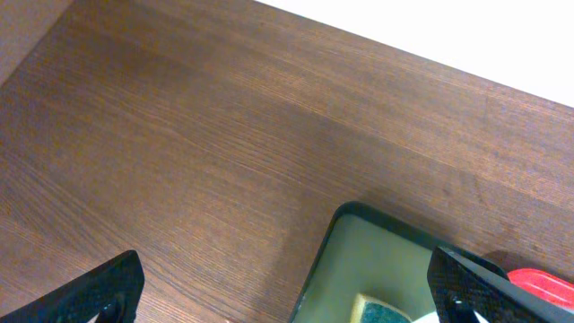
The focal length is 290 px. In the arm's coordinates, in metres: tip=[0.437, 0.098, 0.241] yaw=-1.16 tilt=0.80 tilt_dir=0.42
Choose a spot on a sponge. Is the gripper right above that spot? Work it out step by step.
Sponge: at (369, 304)
Spot straight below the gripper: (287, 266)
Error right in the picture ~ 0.087 m
Error up in the picture ~ -0.037 m
Picture right, in the arm's axes = (cos(yaw), sin(yaw)) = (cos(-1.16), sin(-1.16)) = (0.399, -0.917)
Picture up, in the arm's axes = (-sin(yaw), cos(yaw)) = (0.917, 0.399)
Move = error right * picture right + error up * picture up = 0.087 * (0.399, -0.917) + (-0.037) * (0.917, 0.399) = (0.001, -0.095) m
Target = tip + move = (0.437, 0.098) + (0.001, -0.095) = (0.438, 0.003) m
Length of the move = sqrt(0.001**2 + (-0.095)**2) = 0.095 m
Lined up (within 0.02 m)? 0.095 >= 0.02, so no
